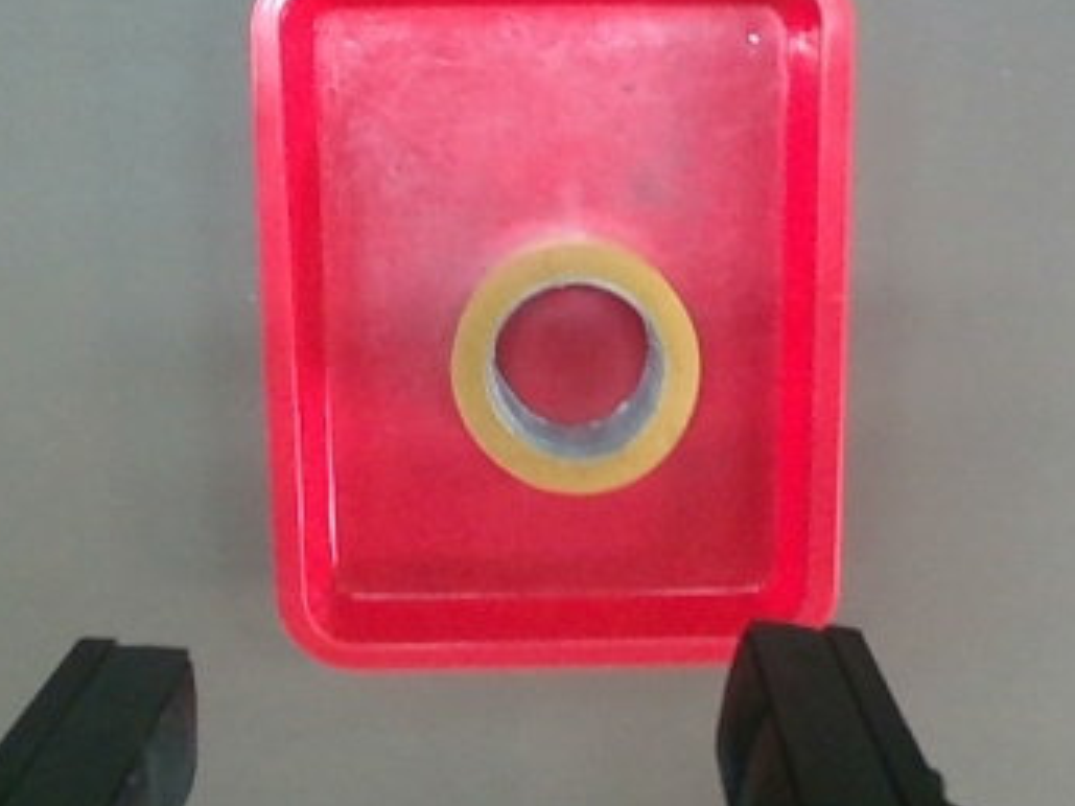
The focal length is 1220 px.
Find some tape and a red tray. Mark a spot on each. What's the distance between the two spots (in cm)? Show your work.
Tape: pixel (575, 365), depth ≈ 58.3 cm
Red tray: pixel (365, 142), depth ≈ 56.5 cm
Difference across the image ≈ 14.3 cm
Depth difference = 58.3 - 56.5 = 1.8 cm
Total distance = √(difference across the image² + depth difference²) = √(14.3² + 1.8²) = 14.4 cm
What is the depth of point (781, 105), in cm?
56.4
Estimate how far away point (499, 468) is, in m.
0.590
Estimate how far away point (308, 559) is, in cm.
57.2
